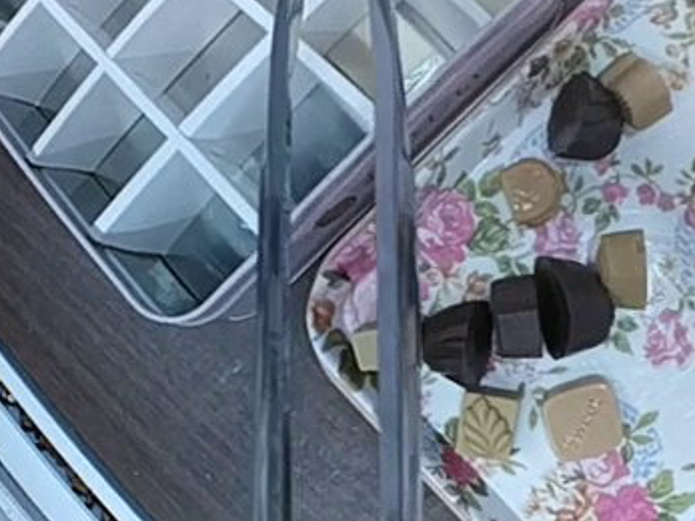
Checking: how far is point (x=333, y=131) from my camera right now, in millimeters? 241 millimeters.
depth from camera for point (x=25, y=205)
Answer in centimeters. 27.5 centimeters.
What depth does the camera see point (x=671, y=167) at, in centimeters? 21.5 centimeters.
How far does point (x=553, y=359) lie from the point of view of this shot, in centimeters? 22.2 centimeters.
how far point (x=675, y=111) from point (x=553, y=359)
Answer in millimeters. 97 millimeters.
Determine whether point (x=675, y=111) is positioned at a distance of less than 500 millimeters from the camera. Yes.
